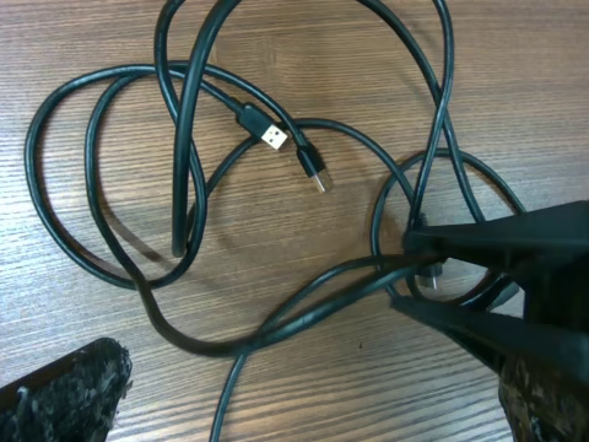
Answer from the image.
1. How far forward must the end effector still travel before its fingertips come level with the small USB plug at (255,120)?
17.1 cm
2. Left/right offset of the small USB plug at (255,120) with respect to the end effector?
3.7 cm left
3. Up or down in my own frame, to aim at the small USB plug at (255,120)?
up
